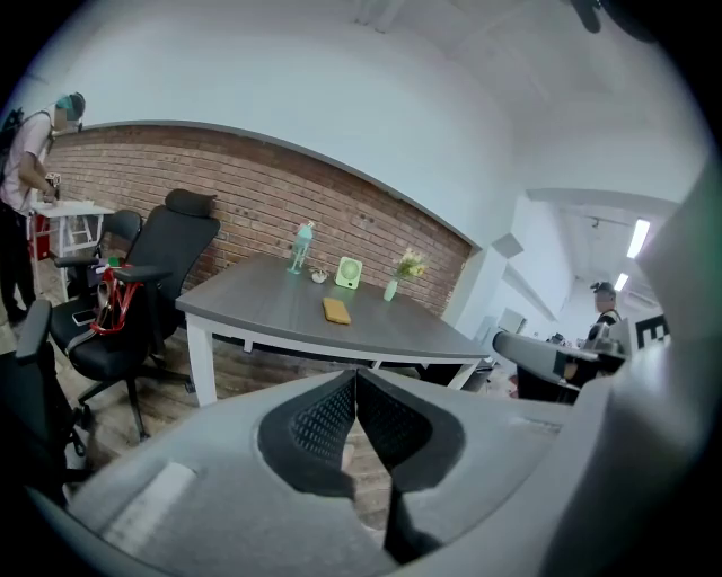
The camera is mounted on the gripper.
<question>The spot at pixel <252, 374>: more than 73 centimetres from the lens or not? Return a boolean.</question>
<answer>true</answer>
<question>distance from camera to the spot at pixel <421, 186>? Roughly is fine. Don't use digits.</question>
<answer>one hundred three centimetres</answer>
<question>How far is the spot at pixel <436, 251> located from the spot at pixel <410, 234>? Roughly is fine. Don't use digits.</question>
<answer>thirty-one centimetres</answer>
<question>The spot at pixel <425, 219> — depth? Roughly is fine. Don't use digits.</question>
<answer>one hundred twenty-five centimetres</answer>
